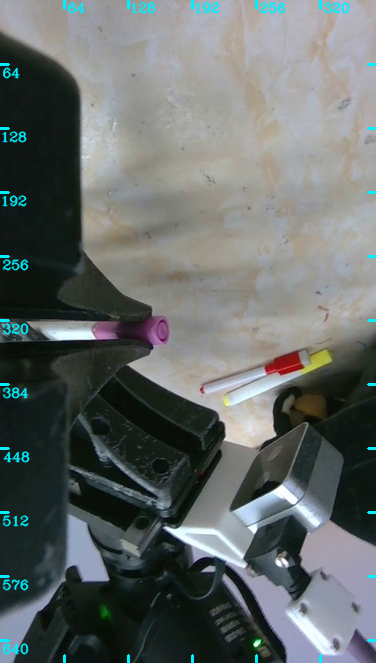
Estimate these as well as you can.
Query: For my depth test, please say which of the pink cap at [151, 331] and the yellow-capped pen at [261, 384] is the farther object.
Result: the yellow-capped pen
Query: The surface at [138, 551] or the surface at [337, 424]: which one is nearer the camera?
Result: the surface at [138, 551]
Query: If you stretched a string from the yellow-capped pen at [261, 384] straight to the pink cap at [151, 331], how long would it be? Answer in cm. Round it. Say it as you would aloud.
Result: twenty-three centimetres
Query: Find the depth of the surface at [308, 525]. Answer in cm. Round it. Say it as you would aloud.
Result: thirteen centimetres
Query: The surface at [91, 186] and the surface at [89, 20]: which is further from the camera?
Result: the surface at [91, 186]
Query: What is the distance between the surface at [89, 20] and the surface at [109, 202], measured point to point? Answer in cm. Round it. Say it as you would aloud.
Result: eight centimetres
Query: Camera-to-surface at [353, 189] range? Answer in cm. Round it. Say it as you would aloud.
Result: nineteen centimetres
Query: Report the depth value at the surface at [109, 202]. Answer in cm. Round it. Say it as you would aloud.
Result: nineteen centimetres
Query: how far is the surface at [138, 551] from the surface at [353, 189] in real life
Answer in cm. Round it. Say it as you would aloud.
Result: twenty centimetres
